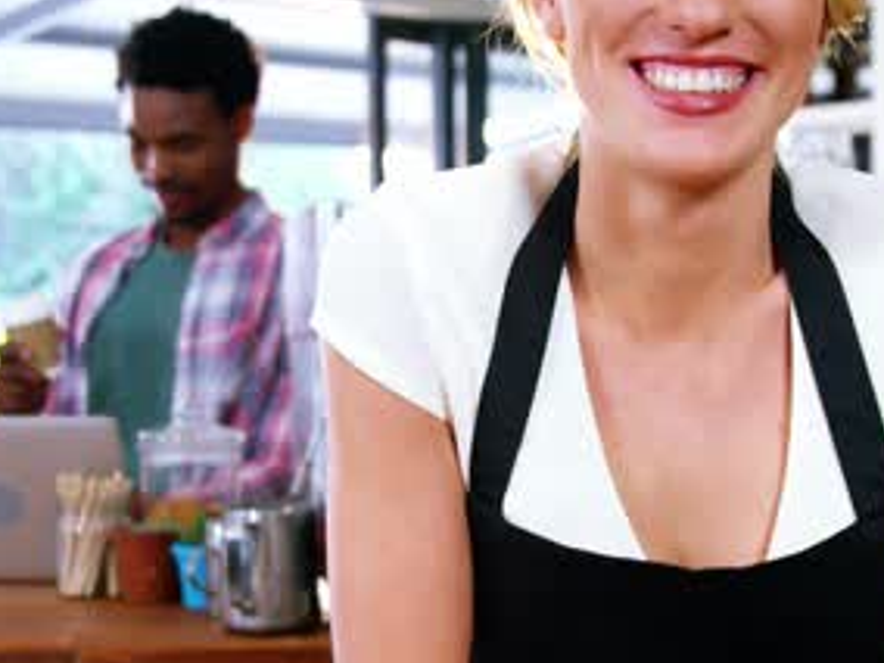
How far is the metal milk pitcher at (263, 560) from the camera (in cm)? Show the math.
Edge pixels: (264, 504), (264, 634)
Physical span ≈ 15.6 cm
Span in the image = 634 - 504 = 130 px
Focal length ≈ 1940 px
Distance from the camera = focal length * physical span / span in the image = 1940 * 15.6 / 130 = 232.8 cm
